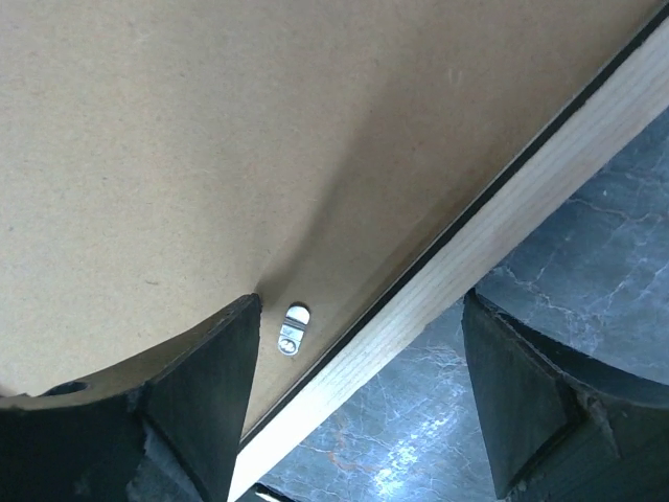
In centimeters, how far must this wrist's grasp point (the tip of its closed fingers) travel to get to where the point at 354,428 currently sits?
7.3

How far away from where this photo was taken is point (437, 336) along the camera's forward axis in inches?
6.39

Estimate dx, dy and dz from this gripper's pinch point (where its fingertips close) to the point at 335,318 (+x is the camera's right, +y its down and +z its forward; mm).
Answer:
(-9, 6, 6)

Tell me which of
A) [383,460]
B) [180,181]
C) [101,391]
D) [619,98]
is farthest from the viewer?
[383,460]

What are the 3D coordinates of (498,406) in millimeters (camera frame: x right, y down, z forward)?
(39, 37, 106)

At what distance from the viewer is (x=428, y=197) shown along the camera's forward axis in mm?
129

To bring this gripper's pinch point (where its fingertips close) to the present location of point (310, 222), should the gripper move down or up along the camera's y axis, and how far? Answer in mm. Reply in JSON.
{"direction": "up", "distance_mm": 26}

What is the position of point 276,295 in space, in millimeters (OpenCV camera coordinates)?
(-19, 15, 156)

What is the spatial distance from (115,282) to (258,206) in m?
0.066

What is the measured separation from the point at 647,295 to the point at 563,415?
94 millimetres

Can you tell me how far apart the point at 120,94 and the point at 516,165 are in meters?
0.111

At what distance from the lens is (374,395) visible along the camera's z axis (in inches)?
7.17

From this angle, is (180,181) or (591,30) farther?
(180,181)

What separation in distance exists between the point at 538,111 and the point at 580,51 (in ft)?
0.052

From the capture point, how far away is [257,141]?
0.131m

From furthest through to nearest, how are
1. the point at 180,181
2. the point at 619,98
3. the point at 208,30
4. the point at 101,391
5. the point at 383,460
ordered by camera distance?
the point at 383,460 → the point at 180,181 → the point at 208,30 → the point at 619,98 → the point at 101,391

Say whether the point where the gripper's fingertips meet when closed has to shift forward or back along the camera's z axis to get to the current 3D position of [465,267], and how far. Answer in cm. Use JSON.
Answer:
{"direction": "back", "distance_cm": 2.5}

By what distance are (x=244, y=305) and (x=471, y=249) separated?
66mm

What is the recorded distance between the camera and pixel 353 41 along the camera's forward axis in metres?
0.114

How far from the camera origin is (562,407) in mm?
70

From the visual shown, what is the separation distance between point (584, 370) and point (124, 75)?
13.5 centimetres

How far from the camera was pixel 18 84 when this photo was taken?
137 mm

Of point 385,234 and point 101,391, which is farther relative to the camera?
point 385,234

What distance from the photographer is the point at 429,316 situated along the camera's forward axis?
13.5 cm

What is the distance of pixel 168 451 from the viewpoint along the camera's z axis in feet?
0.264

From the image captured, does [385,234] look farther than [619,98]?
Yes

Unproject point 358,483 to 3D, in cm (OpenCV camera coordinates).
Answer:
(1.1, 10.9, 21.0)
